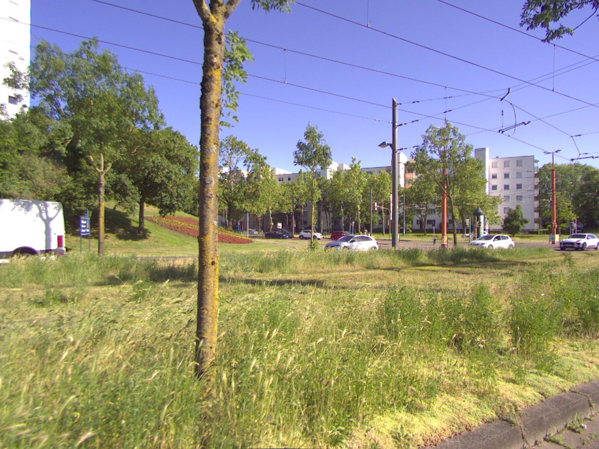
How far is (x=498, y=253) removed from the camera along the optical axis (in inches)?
734

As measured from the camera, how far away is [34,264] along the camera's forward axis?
8.47 metres

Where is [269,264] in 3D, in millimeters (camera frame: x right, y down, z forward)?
(-964, 1221, 11578)

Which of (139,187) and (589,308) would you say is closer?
(589,308)

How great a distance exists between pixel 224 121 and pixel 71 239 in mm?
13971

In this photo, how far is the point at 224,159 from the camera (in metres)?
46.9

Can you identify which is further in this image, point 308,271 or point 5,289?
point 308,271

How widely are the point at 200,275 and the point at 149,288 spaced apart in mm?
2571

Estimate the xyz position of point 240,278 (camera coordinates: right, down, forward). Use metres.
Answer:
(-1.46, 1.28, 8.99)

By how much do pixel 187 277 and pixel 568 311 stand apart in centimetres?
764

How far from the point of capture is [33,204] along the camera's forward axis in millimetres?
13252

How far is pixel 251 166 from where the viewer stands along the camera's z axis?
43.5m

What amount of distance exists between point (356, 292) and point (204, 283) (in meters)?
3.23

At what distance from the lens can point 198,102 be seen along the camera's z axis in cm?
247

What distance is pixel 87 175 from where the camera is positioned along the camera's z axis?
23.5m

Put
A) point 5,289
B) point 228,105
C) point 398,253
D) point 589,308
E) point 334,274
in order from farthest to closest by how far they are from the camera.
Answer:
point 398,253 > point 334,274 > point 5,289 > point 589,308 > point 228,105

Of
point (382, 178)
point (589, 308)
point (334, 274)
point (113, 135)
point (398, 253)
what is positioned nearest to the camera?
point (589, 308)

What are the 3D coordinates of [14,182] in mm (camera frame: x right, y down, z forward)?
(-20444, -2882, 25566)

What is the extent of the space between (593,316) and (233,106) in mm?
5103

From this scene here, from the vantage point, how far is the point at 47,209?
531 inches

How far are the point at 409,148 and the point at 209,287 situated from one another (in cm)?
1921

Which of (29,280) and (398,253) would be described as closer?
(29,280)

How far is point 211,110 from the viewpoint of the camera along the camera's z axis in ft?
8.52
